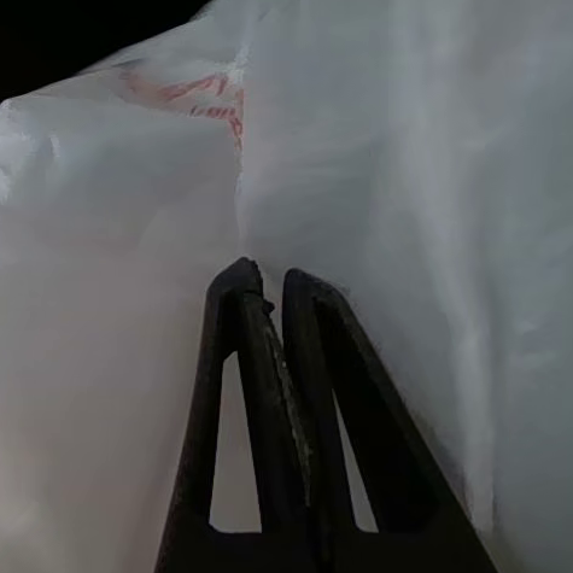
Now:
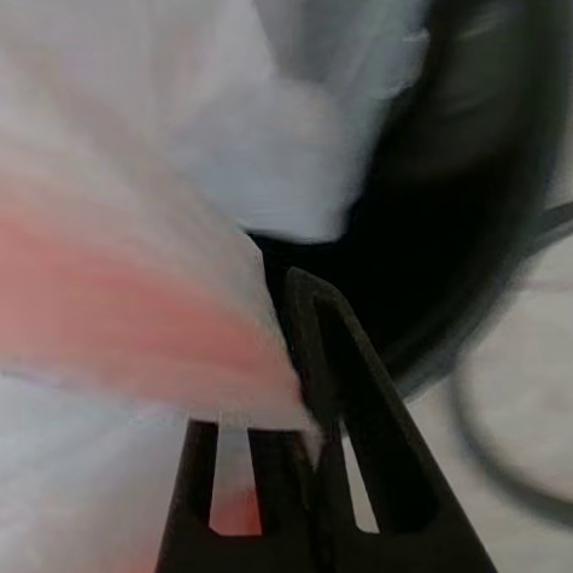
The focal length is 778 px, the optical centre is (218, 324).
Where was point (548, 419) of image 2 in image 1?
out of view
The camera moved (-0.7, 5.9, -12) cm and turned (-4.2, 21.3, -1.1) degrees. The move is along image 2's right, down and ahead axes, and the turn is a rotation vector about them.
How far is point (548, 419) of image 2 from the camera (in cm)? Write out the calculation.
In image 1: out of view, so can't triangulate
Estimated depth ≈ 53.3 cm
